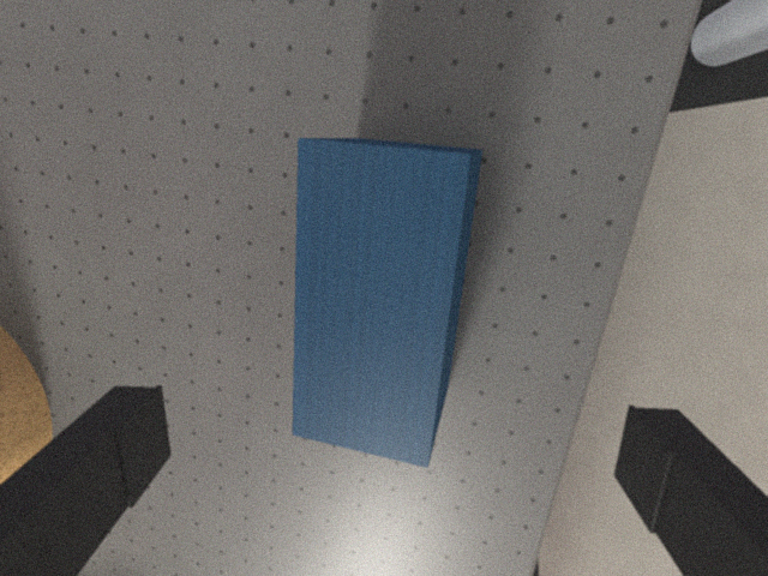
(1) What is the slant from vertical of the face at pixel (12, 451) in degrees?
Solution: 7
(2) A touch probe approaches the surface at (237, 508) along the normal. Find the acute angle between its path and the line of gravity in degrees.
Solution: 0
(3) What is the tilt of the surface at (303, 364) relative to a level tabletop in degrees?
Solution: 0
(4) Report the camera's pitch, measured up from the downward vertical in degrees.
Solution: 23
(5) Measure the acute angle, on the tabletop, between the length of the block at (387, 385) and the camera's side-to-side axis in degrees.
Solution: 85
